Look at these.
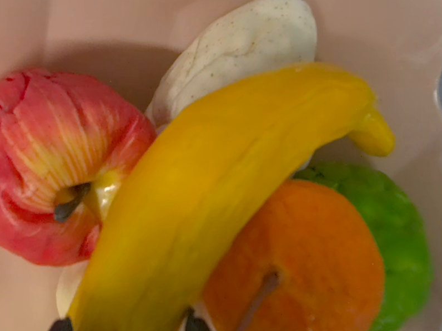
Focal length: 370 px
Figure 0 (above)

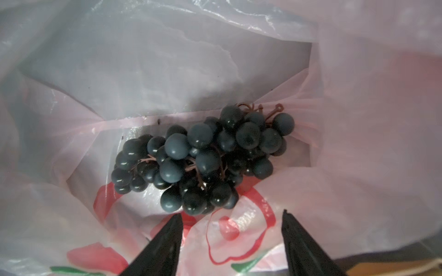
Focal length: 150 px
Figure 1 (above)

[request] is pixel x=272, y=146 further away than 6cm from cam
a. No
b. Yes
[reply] b
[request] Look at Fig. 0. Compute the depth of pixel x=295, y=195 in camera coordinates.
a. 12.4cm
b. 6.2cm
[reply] a
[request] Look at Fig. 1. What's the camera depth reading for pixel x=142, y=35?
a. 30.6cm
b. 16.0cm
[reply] b
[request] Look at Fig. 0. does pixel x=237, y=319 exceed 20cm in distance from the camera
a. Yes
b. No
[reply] b
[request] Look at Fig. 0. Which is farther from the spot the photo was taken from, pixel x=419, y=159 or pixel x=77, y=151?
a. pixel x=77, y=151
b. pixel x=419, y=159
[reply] b
